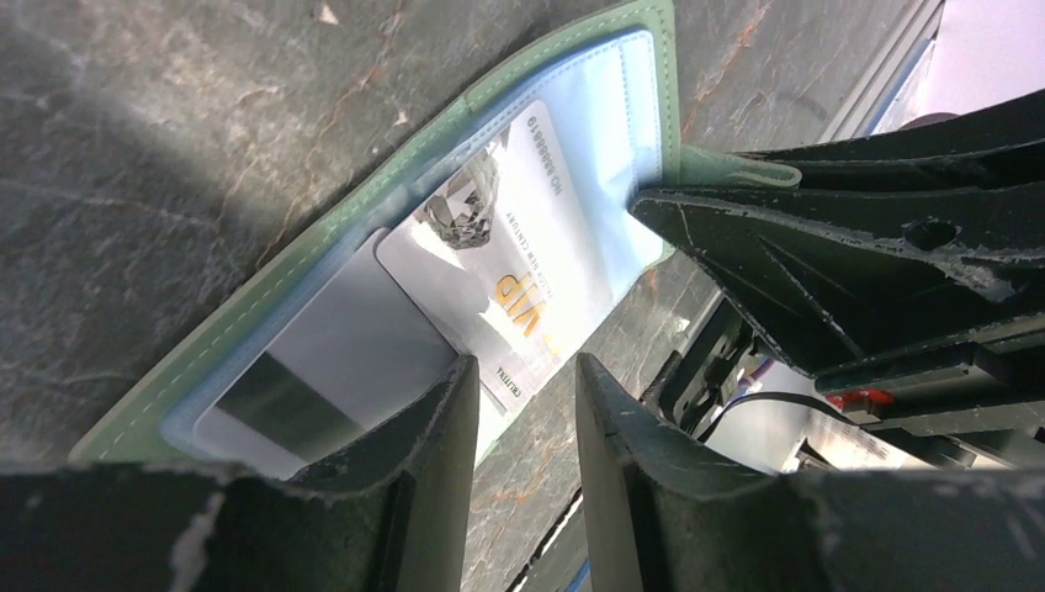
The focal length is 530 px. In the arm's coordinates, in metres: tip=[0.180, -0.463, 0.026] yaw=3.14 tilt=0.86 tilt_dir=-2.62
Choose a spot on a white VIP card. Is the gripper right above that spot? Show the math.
White VIP card: pixel (488, 255)
Going straight down, the gripper lands at: (495, 347)
Error right in the image ≈ -0.003 m
Error up in the image ≈ 0.031 m
Image right, in the arm's axes = (cos(yaw), sin(yaw)) = (cos(3.14), sin(3.14)) = (-1.000, 0.002)
Image up, in the arm's axes = (-sin(yaw), cos(yaw)) = (-0.002, -1.000)
Move = error right × image right + error up × image up = -0.003 × (-1.000, 0.002) + 0.031 × (-0.002, -1.000) = (0.003, -0.031) m
Target = tip + move = (0.180, -0.463) + (0.003, -0.031) = (0.183, -0.494) m
Distance to move = √(0.003² + (-0.031)²) = 0.031 m
Lined up (within 0.02 m)? 0.031 ≥ 0.02, so no
